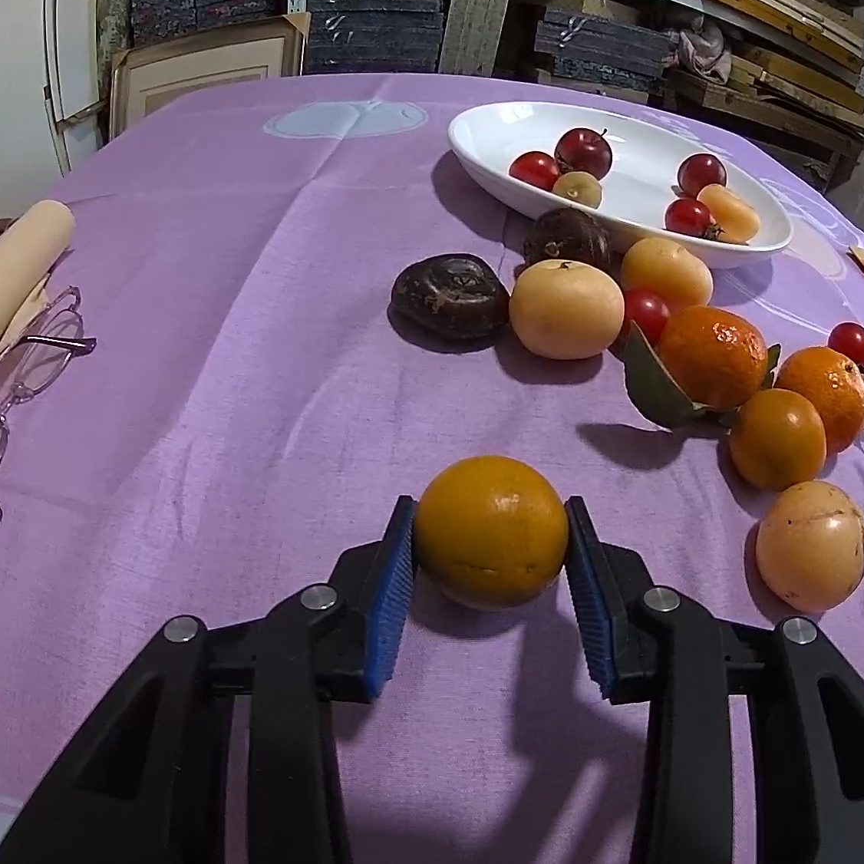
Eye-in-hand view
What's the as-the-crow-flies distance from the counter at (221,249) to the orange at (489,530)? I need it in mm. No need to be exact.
218 mm
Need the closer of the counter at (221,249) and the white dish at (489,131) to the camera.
the counter
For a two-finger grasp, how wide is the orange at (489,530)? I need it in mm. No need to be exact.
35 mm
